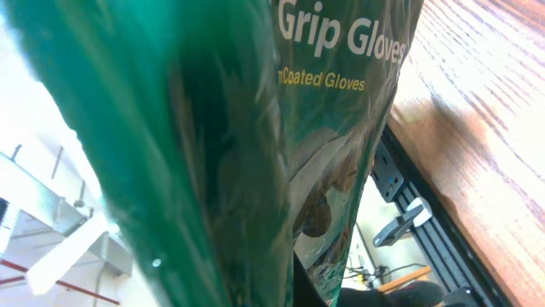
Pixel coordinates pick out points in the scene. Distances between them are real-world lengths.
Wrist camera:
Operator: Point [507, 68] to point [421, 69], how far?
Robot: 10.3 centimetres
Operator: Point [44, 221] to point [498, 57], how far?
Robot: 267.4 centimetres
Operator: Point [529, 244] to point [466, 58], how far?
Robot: 17.7 centimetres
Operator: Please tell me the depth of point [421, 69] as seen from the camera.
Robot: 32.8 centimetres
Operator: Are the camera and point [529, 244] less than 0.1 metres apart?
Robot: no
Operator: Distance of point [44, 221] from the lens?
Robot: 204.3 centimetres
